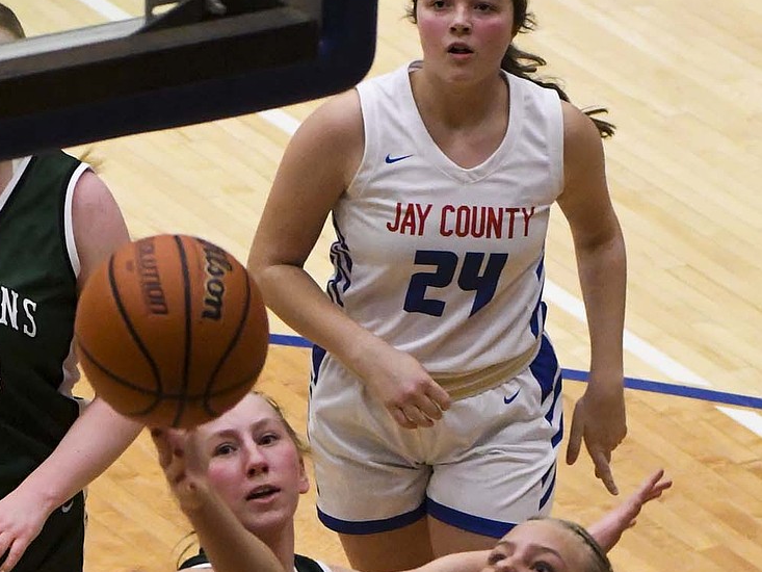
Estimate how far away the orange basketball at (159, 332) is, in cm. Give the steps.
Edges: (166, 233), (166, 429)
True size ≈ 27.2 cm
Size in the image = 429 − 233 = 196 px
Focal length ≈ 5370 px
Depth = focal length × true size ÷ size in the image = 5370 × 27.2 ÷ 196 = 745.2 cm
